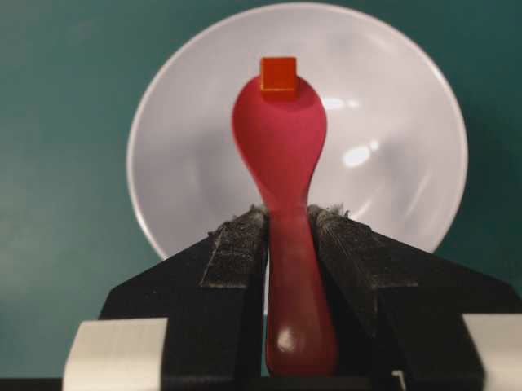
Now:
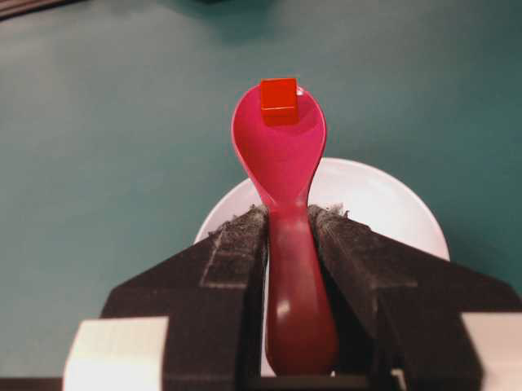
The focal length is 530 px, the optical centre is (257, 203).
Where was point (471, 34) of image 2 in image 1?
out of view
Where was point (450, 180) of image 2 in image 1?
[465, 38]
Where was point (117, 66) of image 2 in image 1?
out of view
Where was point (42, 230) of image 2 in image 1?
out of view
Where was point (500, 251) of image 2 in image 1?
[517, 130]
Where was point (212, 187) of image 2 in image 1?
[165, 39]
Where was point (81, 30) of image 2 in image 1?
out of view
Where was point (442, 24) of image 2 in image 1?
out of view
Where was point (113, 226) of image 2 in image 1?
[41, 87]
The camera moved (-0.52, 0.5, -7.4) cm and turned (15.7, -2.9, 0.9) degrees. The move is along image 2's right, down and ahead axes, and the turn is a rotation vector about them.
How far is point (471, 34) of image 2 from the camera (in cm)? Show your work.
Match in image 1: out of view, so can't triangulate
Depth by eye ≈ 48.4 cm
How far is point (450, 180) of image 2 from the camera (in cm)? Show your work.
Match in image 1: (465, 38)
Lens distortion: small
With the camera's turn undone = (465, 38) rotated by (-15.7, 2.9, -0.9) degrees = (485, 183)
Shift in x = 485 − 450 = 35 px
Pixels from centre = 485 − 257 = 228 px
Depth = (focal length × move right − pixels from centre × move ahead) / shift = (530 × (-0.52) − 228 × (-7.4)) / 35 = (-275.6 − (-1687.2)) / 35 = 1411.6 / 35 = 40.3 cm
